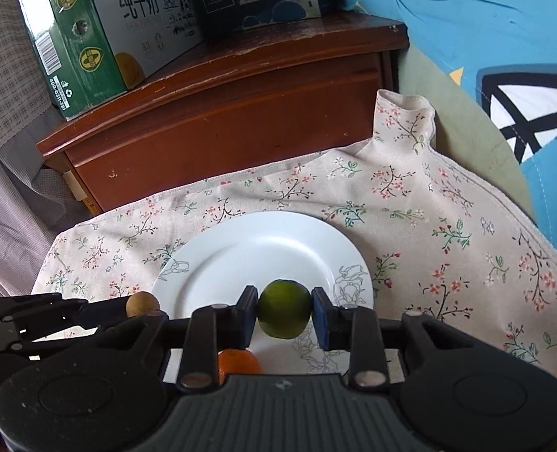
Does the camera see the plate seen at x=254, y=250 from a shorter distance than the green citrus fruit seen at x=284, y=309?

nope

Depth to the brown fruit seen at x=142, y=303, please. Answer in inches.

The z-distance from the camera to the brown fruit seen at x=142, y=303 is 7.4 inches.

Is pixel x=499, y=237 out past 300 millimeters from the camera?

nope

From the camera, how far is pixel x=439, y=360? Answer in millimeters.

In camera coordinates, pixel x=439, y=360 has a depth of 58 millimeters.

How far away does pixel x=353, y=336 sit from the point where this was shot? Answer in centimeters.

The estimated depth of pixel x=353, y=336 from the camera is 7.8 centimeters.

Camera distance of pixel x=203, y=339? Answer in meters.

Pixel x=203, y=339 sits 0.075 meters from the camera.

